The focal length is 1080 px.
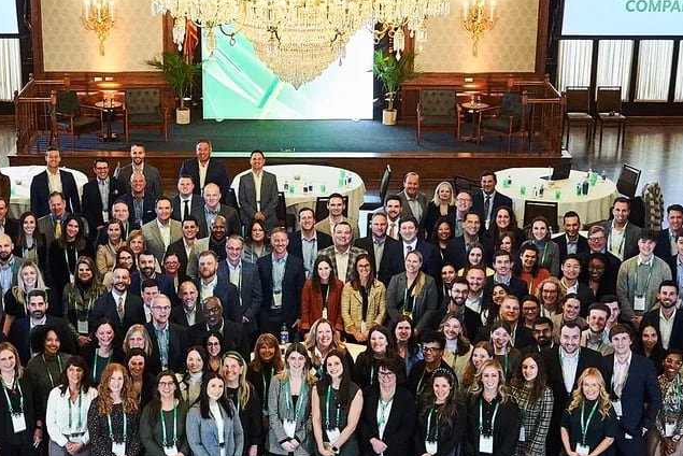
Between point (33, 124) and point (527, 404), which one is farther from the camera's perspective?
point (33, 124)

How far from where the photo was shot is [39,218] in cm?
995

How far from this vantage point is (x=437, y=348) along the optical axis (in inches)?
266

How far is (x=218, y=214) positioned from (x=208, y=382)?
3462mm

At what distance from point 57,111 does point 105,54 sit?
8.11ft

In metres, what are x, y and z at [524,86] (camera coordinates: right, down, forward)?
(3.14, -2.43, 18.70)

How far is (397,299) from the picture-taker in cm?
804

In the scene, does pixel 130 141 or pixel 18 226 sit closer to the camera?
pixel 18 226

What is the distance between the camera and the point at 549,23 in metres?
19.1

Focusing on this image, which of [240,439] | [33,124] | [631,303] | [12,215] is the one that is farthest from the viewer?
[33,124]

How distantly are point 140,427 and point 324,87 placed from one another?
1336 cm

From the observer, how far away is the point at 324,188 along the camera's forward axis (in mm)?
12314

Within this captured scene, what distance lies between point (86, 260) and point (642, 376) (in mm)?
3903

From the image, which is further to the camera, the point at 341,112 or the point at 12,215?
the point at 341,112

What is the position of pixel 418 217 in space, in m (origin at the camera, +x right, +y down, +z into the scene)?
(0.74, -0.10, 10.36)

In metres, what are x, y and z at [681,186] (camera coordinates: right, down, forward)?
(4.86, -0.59, 15.61)

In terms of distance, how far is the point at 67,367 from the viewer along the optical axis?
253 inches

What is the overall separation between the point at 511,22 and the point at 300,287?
37.8 ft

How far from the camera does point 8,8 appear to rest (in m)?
18.2

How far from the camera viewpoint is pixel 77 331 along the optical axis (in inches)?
311

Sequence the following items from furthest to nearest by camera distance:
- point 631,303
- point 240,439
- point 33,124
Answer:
point 33,124
point 631,303
point 240,439

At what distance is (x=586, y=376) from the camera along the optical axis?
21.3ft

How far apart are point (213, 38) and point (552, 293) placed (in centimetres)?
404
